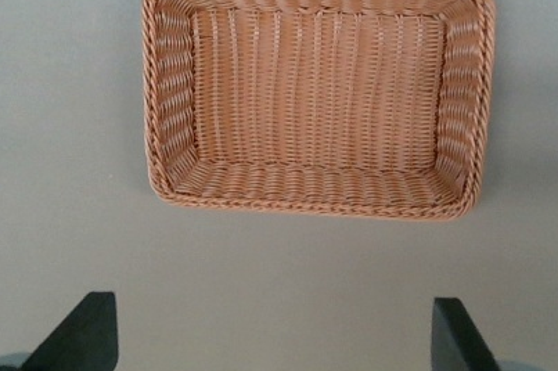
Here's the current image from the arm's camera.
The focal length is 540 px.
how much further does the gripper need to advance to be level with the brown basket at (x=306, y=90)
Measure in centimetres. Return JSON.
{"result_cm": 44.1}
